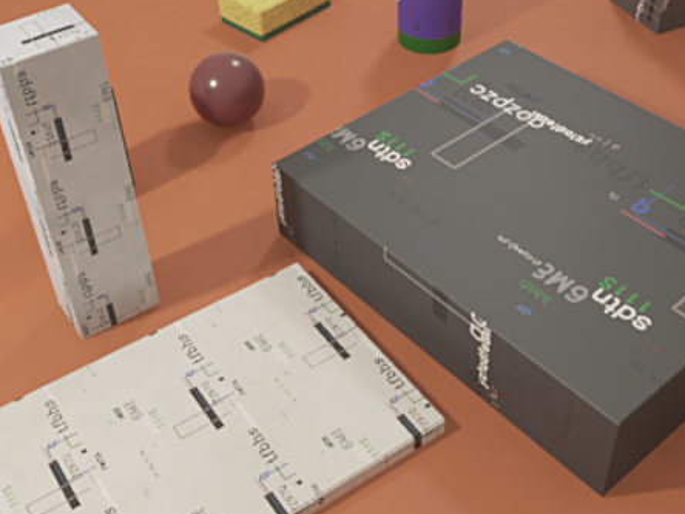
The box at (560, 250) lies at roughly 54.2 cm from the camera.
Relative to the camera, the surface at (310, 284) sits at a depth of 60.0 cm.
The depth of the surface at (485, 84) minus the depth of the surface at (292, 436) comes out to 14.2 cm.
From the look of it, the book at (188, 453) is 51.6 cm from the camera.
